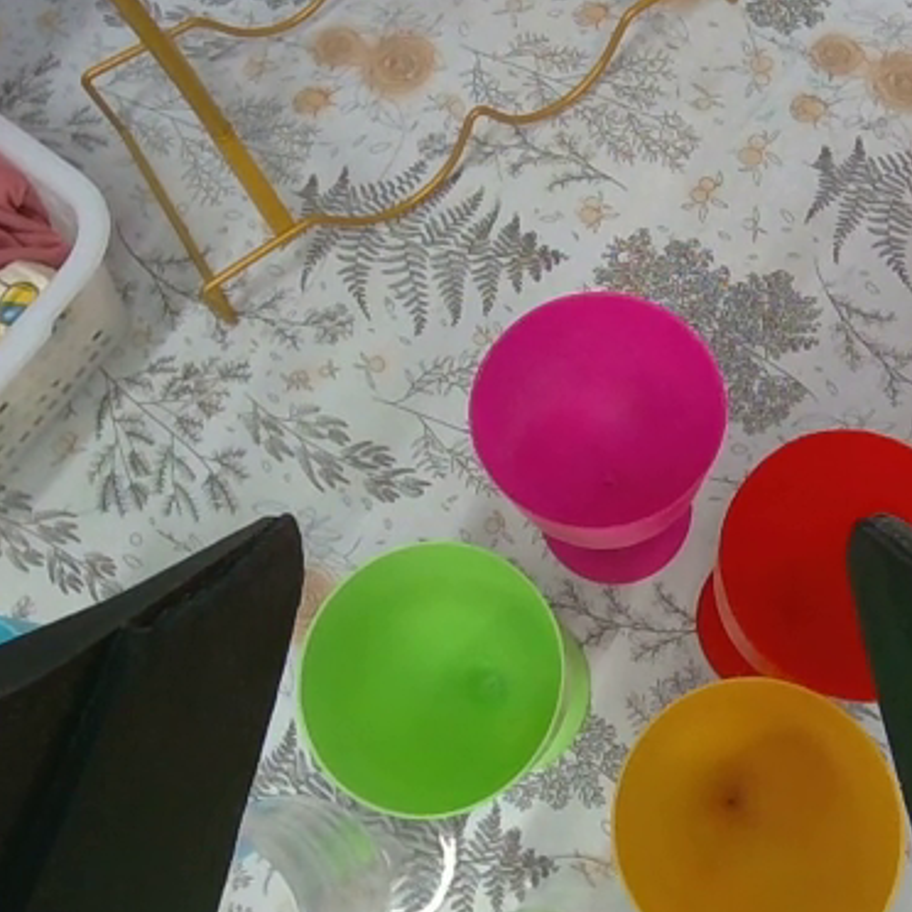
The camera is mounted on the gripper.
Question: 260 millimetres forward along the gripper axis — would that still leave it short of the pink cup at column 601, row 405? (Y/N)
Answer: N

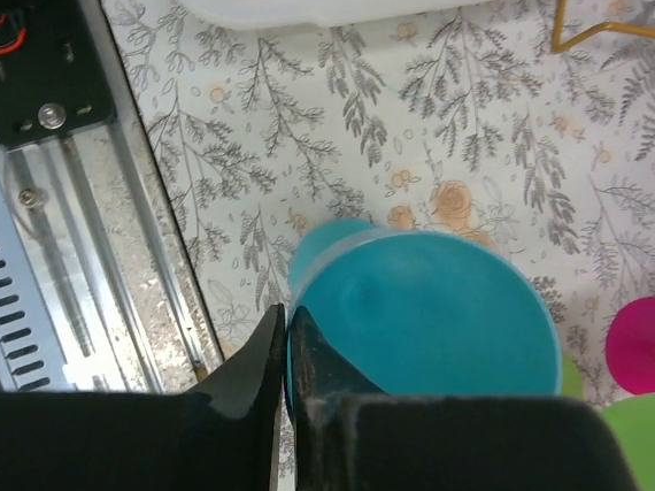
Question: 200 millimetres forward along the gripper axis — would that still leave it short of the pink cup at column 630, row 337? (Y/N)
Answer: N

